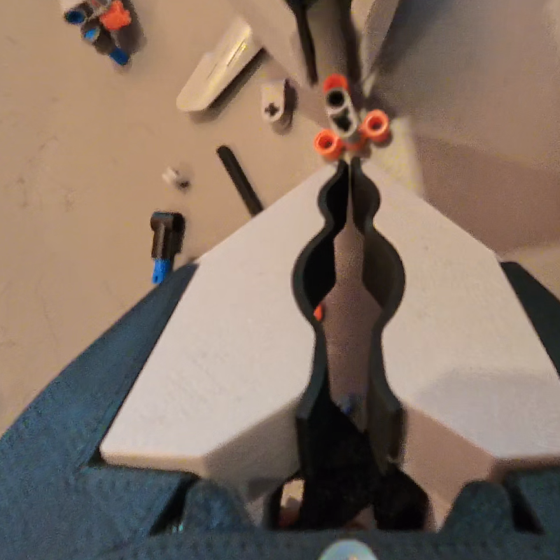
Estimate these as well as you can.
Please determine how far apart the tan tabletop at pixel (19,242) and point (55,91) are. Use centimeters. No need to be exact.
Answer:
Estimated: 6 cm.
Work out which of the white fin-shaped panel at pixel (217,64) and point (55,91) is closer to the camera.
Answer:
It's the white fin-shaped panel at pixel (217,64).
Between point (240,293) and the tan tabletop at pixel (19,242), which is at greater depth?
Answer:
The more distant is the tan tabletop at pixel (19,242).
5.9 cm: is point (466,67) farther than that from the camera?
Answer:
Yep.
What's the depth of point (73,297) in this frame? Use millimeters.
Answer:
Roughly 189 mm.
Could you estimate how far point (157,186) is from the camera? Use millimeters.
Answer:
180 mm, roughly.
